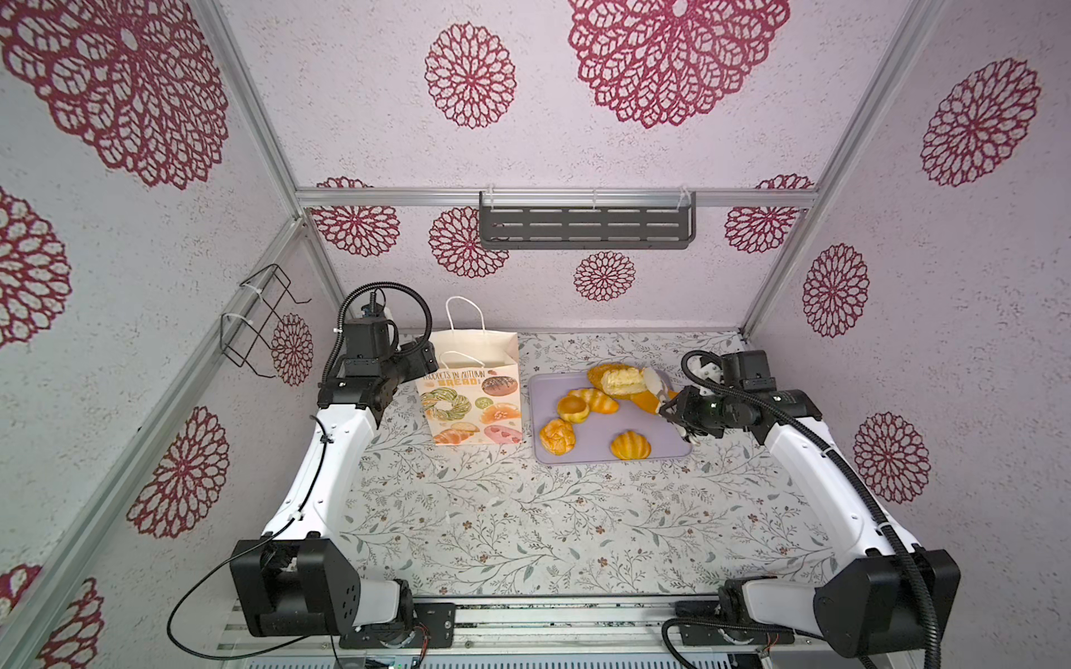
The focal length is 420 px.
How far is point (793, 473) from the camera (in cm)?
52.4
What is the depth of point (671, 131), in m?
0.856
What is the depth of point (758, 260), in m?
1.105
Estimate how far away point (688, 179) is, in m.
0.935
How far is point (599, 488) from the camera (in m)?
0.927
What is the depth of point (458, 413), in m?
0.904
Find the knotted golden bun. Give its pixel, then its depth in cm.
(558, 436), 96.6 cm
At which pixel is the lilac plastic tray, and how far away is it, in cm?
(593, 442), 99.5 cm
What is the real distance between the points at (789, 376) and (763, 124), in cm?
61.2
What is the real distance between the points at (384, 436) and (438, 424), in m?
0.179
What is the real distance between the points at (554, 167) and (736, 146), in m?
0.389
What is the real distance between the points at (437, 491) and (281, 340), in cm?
48.6
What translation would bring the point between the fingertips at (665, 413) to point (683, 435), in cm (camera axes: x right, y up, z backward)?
0.7, -3.2, 8.0
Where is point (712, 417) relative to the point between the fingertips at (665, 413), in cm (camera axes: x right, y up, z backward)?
3.6, 0.6, 13.4
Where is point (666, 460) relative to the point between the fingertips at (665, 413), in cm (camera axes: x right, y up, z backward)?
5.0, -12.6, -14.9
